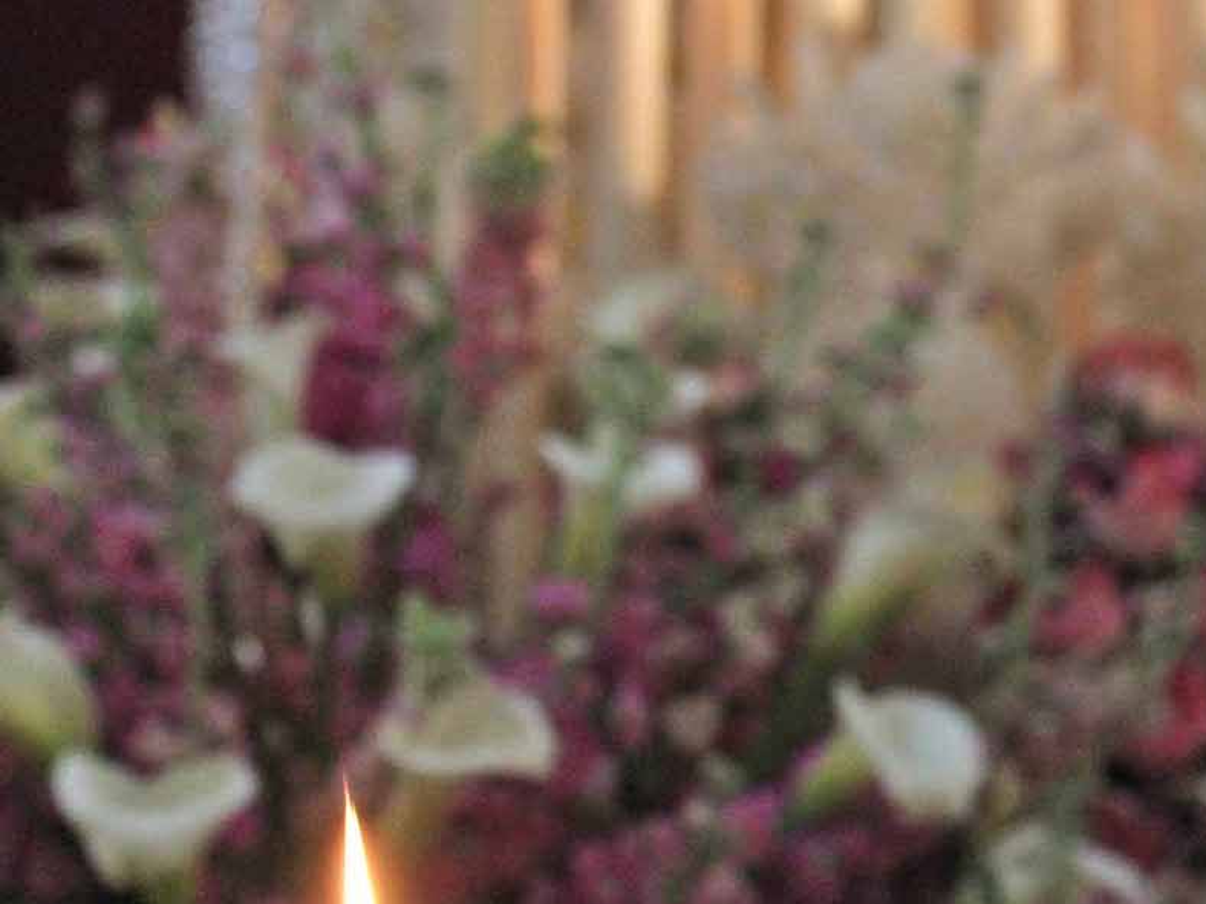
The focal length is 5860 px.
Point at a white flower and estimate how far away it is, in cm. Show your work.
Pixel: (147, 811)
Opposite edges: (58, 814), (253, 800)
Size in the image = sqrt((253 - 58)**2 + (814 - 800)**2) = 196 px
Real size ~ 6.7 cm
Distance = focal length * real size / size in the image = 5860 * 6.7 / 196 = 200.3 cm
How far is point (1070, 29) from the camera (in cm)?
273.4
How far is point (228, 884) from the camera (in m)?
2.08
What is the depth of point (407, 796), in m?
2.05
